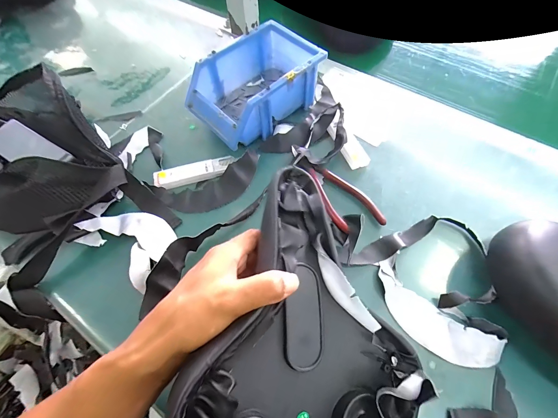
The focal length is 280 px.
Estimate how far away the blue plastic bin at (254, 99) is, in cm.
40.7
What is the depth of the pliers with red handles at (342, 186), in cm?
36.4
